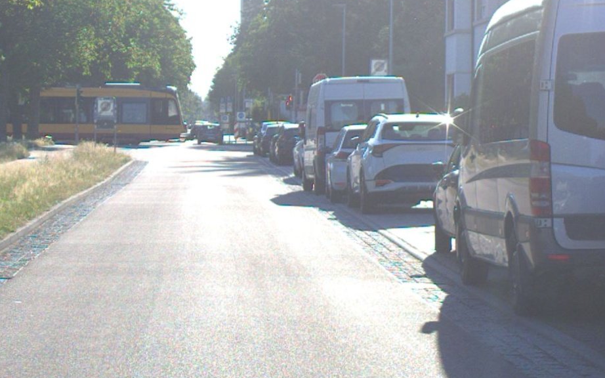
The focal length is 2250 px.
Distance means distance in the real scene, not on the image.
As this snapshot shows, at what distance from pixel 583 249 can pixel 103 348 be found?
409 centimetres

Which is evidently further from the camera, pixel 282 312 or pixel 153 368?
pixel 282 312

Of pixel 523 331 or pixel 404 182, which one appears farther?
pixel 404 182

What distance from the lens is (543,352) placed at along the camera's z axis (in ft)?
49.6

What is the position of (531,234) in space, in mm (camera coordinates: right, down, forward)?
(1849, 363, 18245)

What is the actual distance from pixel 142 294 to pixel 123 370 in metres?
6.34

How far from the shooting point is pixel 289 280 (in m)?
21.5

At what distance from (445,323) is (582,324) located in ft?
3.37

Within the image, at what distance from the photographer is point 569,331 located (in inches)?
651

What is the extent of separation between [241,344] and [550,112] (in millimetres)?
3501

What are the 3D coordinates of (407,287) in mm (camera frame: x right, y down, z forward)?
(977, 909, 21095)

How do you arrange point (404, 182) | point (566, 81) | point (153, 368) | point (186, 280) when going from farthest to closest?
point (404, 182)
point (186, 280)
point (566, 81)
point (153, 368)

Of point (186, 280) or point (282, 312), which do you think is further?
point (186, 280)

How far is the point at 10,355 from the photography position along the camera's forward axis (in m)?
14.1

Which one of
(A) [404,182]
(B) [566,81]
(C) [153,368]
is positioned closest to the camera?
(C) [153,368]

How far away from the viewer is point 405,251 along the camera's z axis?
89.3 feet

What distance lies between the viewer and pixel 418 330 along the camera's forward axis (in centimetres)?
1643

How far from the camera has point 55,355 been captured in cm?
1410

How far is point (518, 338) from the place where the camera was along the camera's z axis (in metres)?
16.2

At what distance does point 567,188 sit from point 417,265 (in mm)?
7909

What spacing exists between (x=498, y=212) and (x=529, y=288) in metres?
1.20

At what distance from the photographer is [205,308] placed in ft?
58.7

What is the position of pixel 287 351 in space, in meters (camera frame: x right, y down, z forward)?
(-0.10, 1.03, 14.46)
